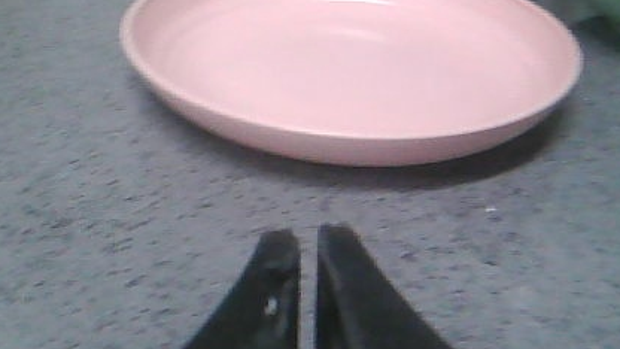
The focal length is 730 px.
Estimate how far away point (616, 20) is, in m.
0.38
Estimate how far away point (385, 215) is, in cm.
25.4
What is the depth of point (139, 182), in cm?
26.7
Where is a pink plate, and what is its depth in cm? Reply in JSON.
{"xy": [316, 58], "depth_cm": 35.7}
